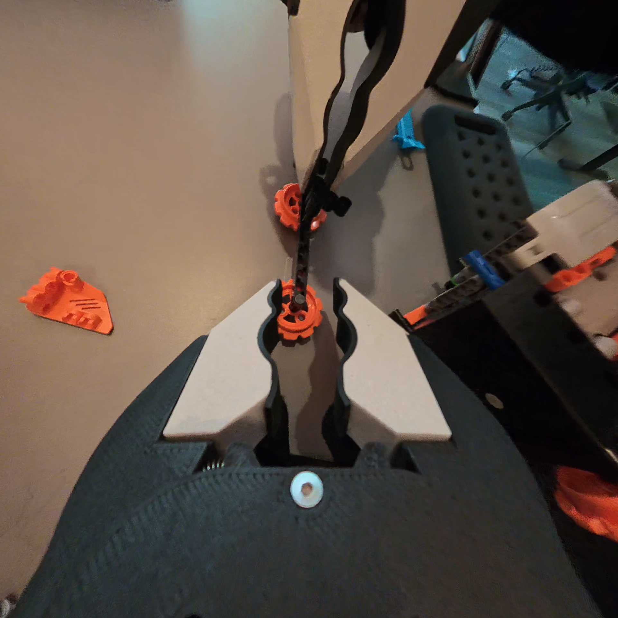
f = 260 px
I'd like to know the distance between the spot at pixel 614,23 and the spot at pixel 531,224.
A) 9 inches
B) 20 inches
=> A)
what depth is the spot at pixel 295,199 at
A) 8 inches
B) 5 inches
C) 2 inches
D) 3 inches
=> A)
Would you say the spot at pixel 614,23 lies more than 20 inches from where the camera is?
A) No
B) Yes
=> A)
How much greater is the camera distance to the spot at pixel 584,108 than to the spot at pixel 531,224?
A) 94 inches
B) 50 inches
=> A)
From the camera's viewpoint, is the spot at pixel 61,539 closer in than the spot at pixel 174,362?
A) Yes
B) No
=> A)
